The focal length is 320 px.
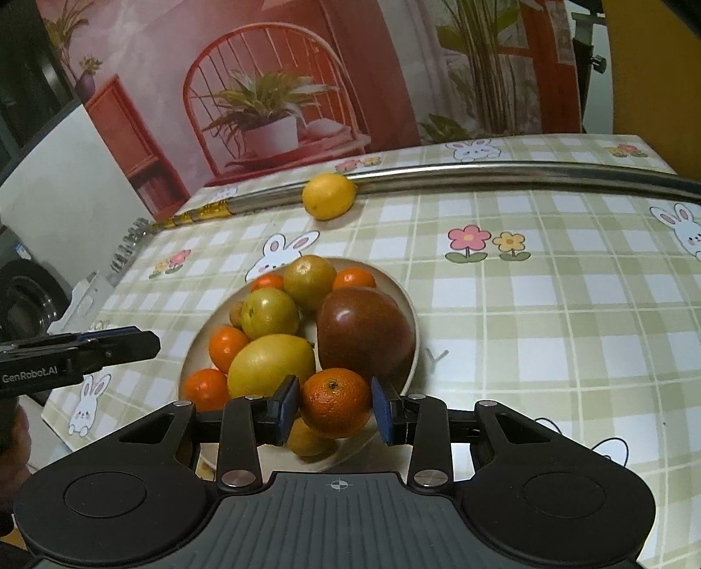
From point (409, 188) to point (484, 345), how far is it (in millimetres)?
253

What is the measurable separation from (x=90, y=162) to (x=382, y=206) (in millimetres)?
1422

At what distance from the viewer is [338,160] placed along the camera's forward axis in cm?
56.6

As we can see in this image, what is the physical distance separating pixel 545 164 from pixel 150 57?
3.059ft

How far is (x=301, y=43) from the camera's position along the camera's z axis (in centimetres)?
55.9

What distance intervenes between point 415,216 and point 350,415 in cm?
29.6

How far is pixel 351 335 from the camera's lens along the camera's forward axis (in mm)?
194

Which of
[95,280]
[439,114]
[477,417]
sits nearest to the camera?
[477,417]

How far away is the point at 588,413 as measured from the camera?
159mm

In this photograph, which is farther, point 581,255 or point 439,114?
point 439,114

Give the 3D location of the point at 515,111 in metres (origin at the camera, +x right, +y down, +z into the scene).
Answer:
(0.410, -0.444, 0.573)

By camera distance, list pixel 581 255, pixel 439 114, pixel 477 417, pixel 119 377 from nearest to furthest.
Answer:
1. pixel 477 417
2. pixel 581 255
3. pixel 119 377
4. pixel 439 114

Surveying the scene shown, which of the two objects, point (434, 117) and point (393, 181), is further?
point (434, 117)

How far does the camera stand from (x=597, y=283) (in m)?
0.22

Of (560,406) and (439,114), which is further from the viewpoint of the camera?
(439,114)

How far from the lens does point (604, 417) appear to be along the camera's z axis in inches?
5.97

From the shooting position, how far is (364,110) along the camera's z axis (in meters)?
0.67

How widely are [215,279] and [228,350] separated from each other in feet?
0.64

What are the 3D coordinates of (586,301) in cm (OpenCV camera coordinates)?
(20.6, -0.3, 21.3)

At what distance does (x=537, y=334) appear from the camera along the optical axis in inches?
8.46

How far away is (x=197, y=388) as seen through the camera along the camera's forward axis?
0.24 meters

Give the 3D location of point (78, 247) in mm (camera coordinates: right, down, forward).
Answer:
(-1292, -288, 1252)

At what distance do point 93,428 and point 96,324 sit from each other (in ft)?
0.82
